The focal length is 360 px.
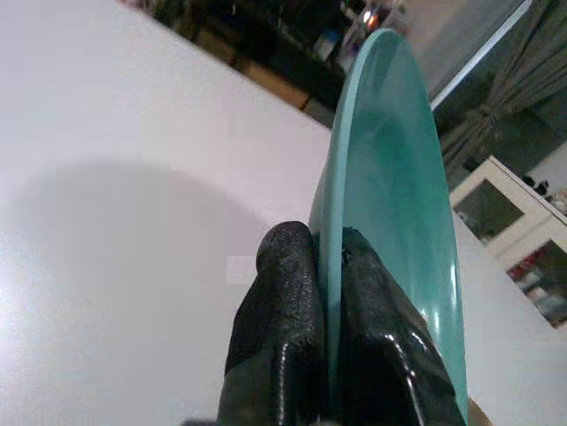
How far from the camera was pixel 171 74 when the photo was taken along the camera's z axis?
1.470 ft

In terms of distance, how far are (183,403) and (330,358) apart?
0.135 m

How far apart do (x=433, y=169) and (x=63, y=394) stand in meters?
0.213

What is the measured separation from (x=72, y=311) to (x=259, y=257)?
5.43 inches

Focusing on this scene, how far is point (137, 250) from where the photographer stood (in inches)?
8.65

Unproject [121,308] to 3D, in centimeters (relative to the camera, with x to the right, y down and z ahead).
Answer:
(-8.5, 4.9, 18.5)

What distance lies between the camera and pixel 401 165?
207 millimetres

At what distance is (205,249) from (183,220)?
0.097ft

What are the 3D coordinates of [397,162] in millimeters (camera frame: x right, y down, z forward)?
(62, -28, 204)

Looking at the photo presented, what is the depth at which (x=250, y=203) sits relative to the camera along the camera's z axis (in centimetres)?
34.1

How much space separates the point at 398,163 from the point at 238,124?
12.01 inches

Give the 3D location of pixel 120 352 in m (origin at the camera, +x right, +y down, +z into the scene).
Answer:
(-0.078, 0.066, 0.168)

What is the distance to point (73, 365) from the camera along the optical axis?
0.152 m

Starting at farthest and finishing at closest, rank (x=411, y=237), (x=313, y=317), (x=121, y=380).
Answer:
1. (x=411, y=237)
2. (x=121, y=380)
3. (x=313, y=317)

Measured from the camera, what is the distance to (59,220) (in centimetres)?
20.3

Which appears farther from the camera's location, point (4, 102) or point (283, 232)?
point (4, 102)

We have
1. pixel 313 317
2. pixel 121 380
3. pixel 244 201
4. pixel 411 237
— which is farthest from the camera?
pixel 244 201

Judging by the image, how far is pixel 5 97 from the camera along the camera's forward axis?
25.1 cm

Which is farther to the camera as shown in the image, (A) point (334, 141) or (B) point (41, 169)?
(B) point (41, 169)

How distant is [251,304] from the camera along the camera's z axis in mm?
65

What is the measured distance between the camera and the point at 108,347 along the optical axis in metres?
0.167

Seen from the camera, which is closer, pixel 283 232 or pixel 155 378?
pixel 283 232

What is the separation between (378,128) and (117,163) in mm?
195
